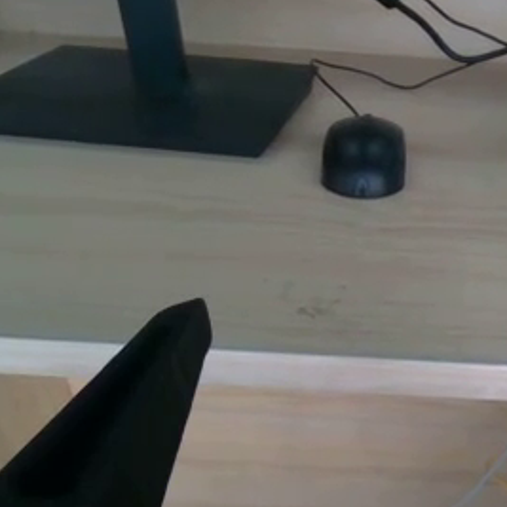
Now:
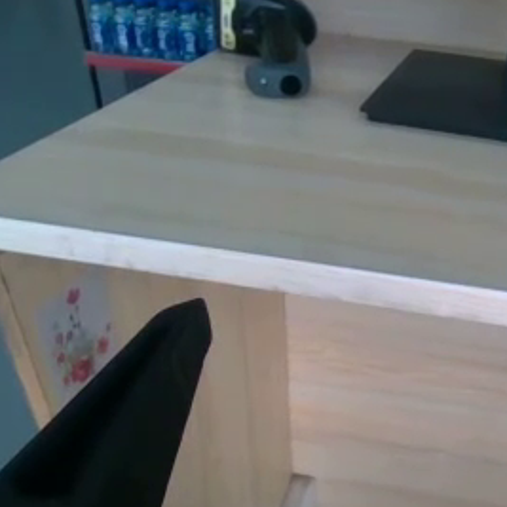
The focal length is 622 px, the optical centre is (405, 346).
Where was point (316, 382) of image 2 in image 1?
hidden
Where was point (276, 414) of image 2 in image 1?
hidden
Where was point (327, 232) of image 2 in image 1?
out of view
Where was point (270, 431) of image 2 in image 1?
hidden
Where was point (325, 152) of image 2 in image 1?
out of view
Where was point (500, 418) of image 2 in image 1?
[300, 420]
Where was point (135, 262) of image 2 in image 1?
out of view
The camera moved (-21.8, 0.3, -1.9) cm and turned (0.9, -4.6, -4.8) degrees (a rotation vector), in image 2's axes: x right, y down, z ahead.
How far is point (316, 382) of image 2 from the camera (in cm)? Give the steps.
Match in image 1: hidden, so can't triangulate
Depth: about 88.6 cm
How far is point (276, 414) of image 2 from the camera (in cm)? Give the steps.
Match in image 1: hidden, so can't triangulate
Depth: about 85.0 cm
